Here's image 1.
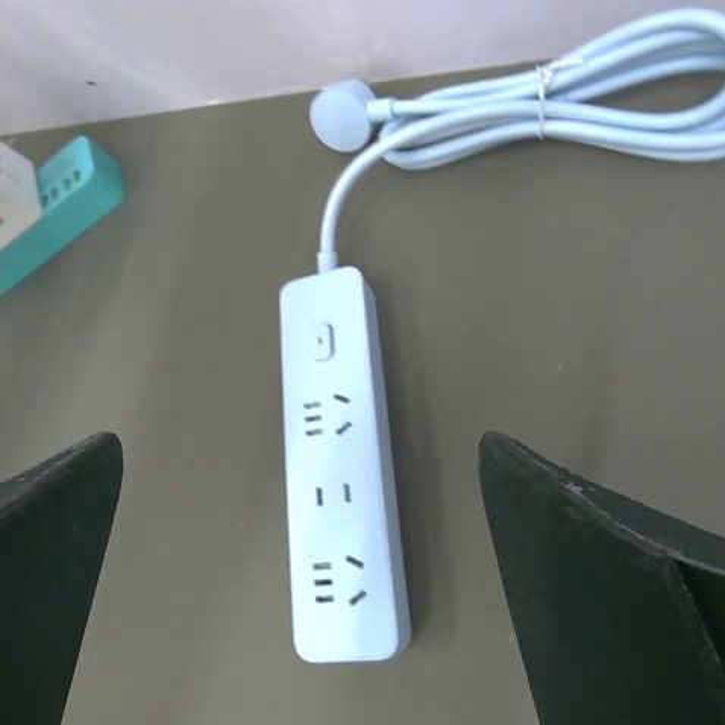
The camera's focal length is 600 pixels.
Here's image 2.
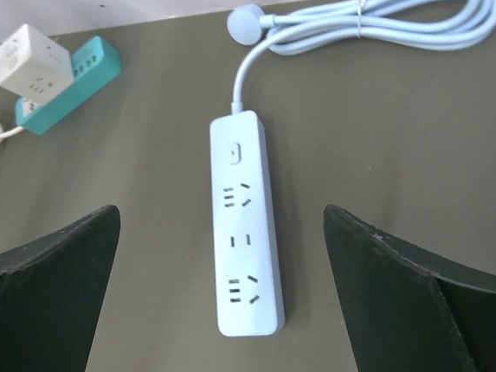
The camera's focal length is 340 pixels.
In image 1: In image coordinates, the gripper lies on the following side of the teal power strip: right.
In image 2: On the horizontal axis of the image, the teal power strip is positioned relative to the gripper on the left.
